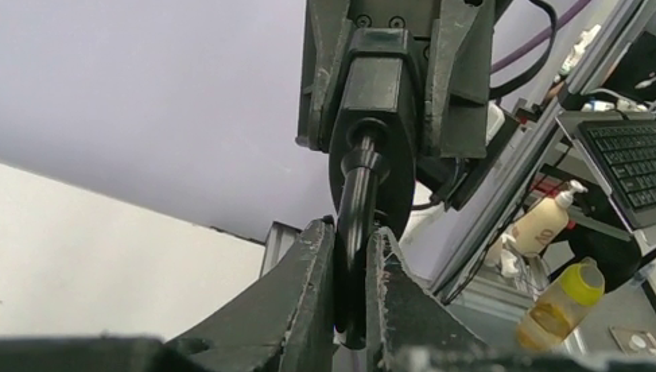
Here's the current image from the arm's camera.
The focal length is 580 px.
Which is closer: the spot at column 569, row 78, the spot at column 286, row 290?
Answer:
The spot at column 286, row 290 is in front.
which one closer to camera, the spot at column 255, row 99 or the spot at column 394, row 275?
Answer:
The spot at column 394, row 275 is nearer.
From the camera, how far is the spot at column 609, row 85 in millimetres?
Answer:
Somewhere near 744 mm.
camera to the spot at column 270, row 206 distance pls
Measure in millimetres.
Answer:
I'd estimate 948 mm.
how far away is the spot at column 453, row 121 from the camera in this shot
Measure in millimetres.
Answer:
235 mm or so.
Next, the distance between the spot at column 270, row 206 and the spot at column 286, row 290. Measure in millimetres.
Answer:
The distance is about 854 mm.
